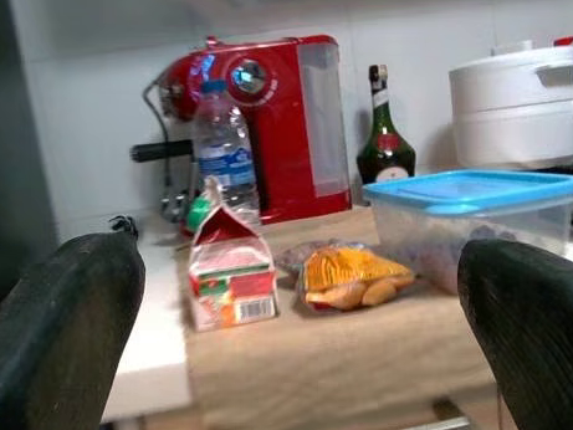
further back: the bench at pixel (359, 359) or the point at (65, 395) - the bench at pixel (359, 359)
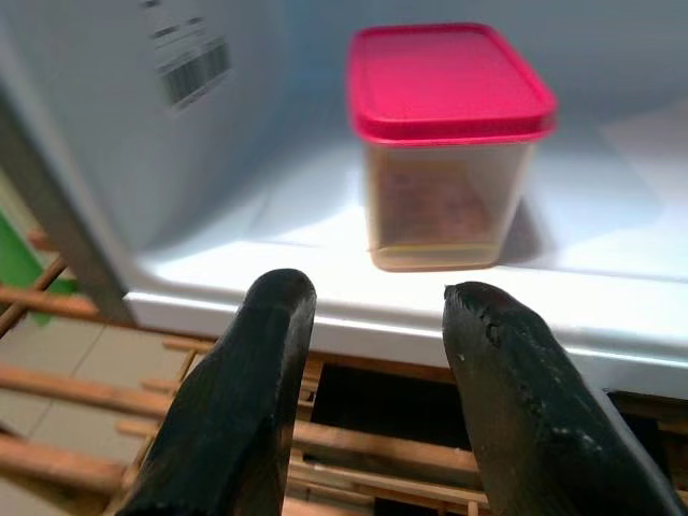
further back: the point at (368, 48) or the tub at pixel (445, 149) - the point at (368, 48)
